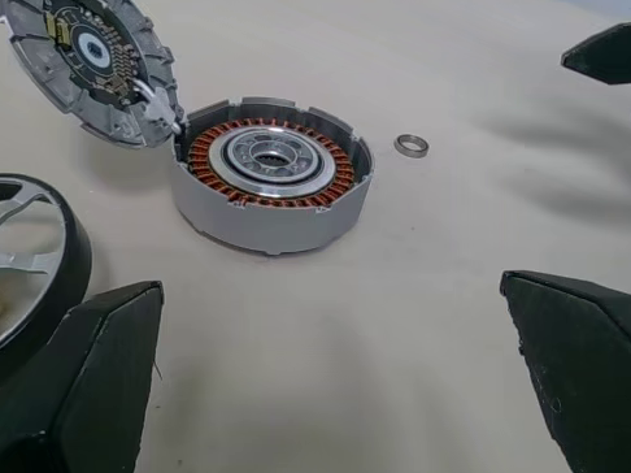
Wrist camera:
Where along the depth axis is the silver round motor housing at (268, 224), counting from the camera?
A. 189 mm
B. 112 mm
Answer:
A. 189 mm
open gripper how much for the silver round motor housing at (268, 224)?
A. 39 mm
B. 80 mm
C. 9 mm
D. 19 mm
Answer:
B. 80 mm
